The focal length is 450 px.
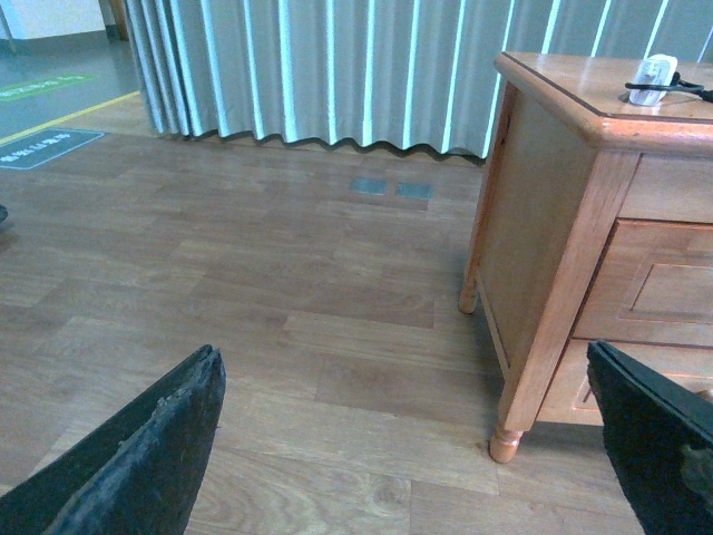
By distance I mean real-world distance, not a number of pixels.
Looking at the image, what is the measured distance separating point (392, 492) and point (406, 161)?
1.478 metres

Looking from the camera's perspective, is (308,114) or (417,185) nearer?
(417,185)

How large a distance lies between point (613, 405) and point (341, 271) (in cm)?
104.4

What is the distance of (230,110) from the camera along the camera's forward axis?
1922mm

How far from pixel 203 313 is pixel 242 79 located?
125.9 centimetres

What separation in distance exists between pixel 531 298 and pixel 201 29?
1.769m

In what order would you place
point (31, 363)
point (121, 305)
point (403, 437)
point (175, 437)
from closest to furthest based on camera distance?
point (175, 437) → point (403, 437) → point (31, 363) → point (121, 305)

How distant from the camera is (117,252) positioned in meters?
1.168

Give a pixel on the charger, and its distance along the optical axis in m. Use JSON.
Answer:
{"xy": [657, 79], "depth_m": 0.388}

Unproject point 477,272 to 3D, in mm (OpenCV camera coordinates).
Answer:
(254, -2, 931)

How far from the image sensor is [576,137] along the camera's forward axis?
443mm

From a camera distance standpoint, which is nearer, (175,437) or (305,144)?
(175,437)

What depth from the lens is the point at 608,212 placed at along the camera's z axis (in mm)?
422

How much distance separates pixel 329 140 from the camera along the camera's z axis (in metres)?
1.949

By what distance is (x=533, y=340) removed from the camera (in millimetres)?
527

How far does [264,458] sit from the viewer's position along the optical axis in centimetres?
67.2

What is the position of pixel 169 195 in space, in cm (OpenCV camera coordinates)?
(-62.9, -26.3, 149.6)

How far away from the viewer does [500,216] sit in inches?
29.85
